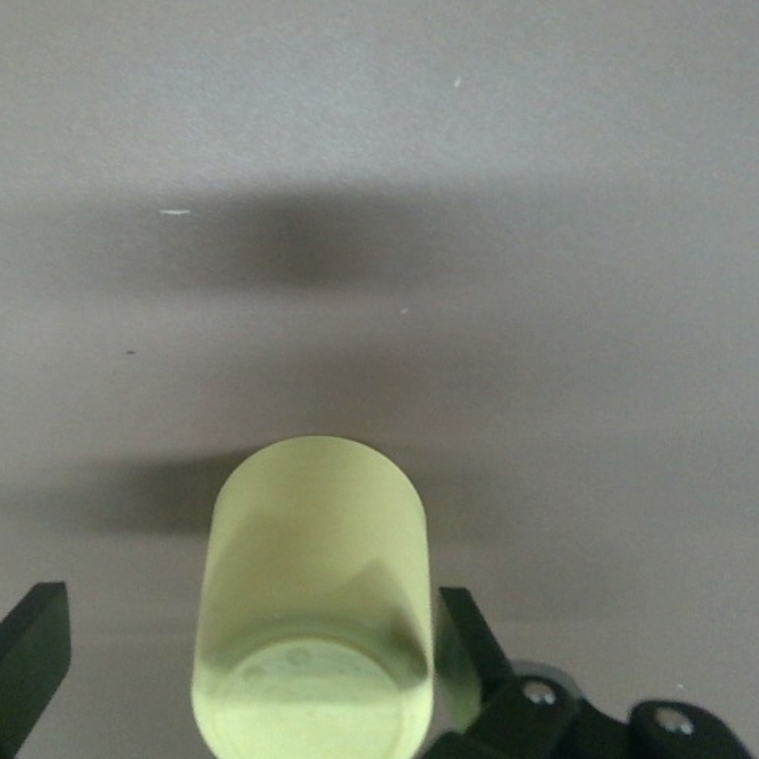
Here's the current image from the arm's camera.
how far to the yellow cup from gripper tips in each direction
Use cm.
1.3 to the right; 0.1 down; 2.9 back
